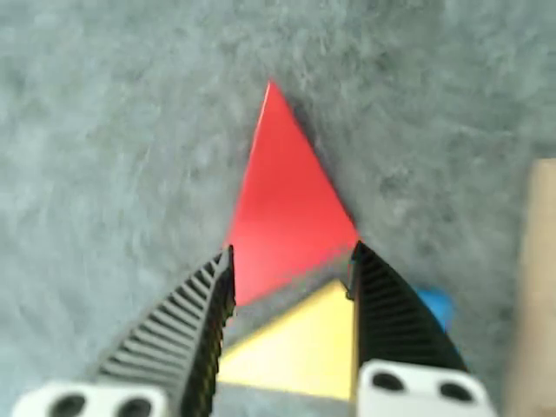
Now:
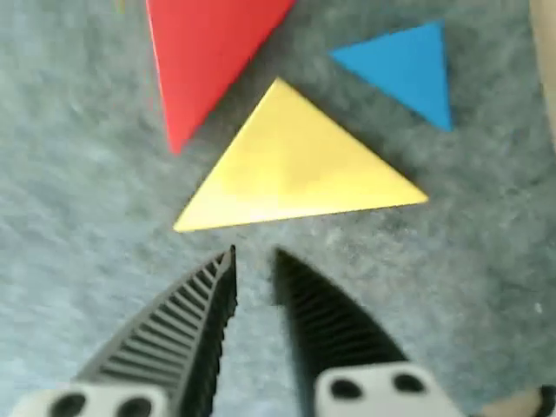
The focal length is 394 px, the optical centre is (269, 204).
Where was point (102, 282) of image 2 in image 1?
hidden
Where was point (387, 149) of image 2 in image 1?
hidden
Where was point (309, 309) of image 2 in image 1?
on the gripper
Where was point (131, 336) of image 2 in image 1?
on the gripper
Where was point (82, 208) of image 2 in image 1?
[98, 324]
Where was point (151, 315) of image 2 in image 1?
on the gripper
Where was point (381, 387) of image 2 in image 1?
on the gripper
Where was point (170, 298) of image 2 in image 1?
on the gripper
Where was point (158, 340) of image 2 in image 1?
on the gripper
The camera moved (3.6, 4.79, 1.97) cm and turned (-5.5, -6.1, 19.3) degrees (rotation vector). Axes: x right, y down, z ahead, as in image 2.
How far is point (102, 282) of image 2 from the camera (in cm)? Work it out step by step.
Match in image 1: hidden, so can't triangulate
Estimated depth ≈ 16.5 cm
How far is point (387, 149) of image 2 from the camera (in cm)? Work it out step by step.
Match in image 1: hidden, so can't triangulate
Estimated depth ≈ 13.6 cm
